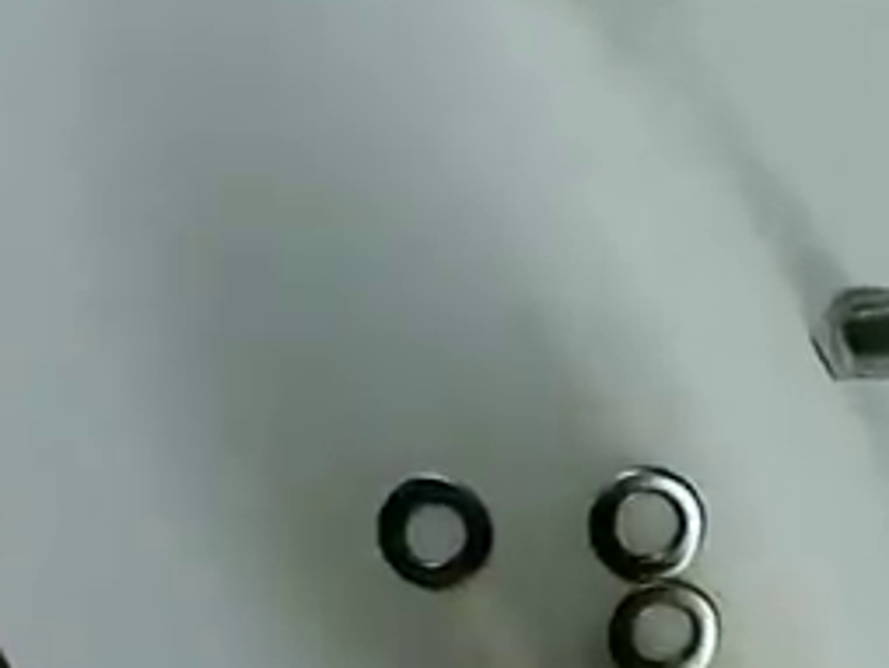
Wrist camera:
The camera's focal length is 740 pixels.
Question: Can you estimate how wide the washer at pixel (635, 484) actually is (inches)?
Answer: 0.8 in

